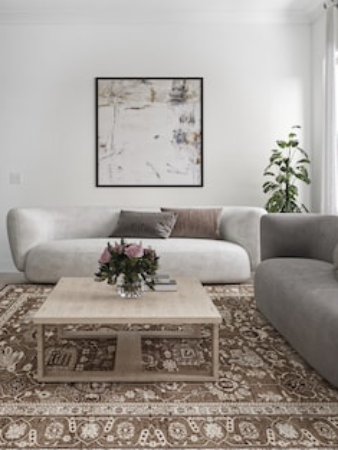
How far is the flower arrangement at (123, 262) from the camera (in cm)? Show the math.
Edges: (98, 258), (156, 274)
Real size ≈ 33.9 cm
Size in the image = sqrt((156 - 98)^2 + (274 - 258)^2) = 60 px
Focal length ≈ 540 px
Depth = focal length * real size / size in the image = 540 * 33.9 / 60 = 305.1 cm
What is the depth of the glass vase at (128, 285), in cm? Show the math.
Edges: (115, 285), (144, 285)
Real size ≈ 16.2 cm
Size in the image = 144 - 115 = 29 px
Depth = focal length * real size / size in the image = 540 * 16.2 / 29 = 301.7 cm
